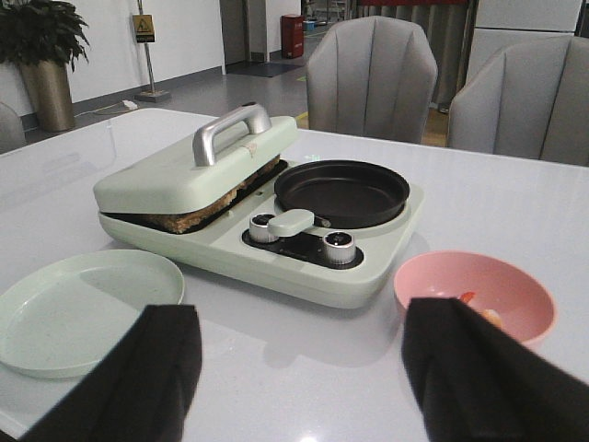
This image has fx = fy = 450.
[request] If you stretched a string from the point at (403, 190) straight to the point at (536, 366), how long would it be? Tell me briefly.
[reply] 48.1 centimetres or so.
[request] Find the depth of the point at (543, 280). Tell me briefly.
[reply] The camera is 51.2 centimetres from the point at (543, 280).
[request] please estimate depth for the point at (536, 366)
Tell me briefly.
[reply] The point at (536, 366) sits about 7.7 centimetres away.
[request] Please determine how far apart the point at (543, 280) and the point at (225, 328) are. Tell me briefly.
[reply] Straight line: 35.6 centimetres.
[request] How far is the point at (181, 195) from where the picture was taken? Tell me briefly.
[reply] It's about 46.1 centimetres away.
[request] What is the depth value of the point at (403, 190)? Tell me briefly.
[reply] It's about 54.6 centimetres away.
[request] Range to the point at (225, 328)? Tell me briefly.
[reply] I'd say 44.7 centimetres.
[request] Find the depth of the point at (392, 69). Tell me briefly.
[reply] Somewhere near 173.3 centimetres.
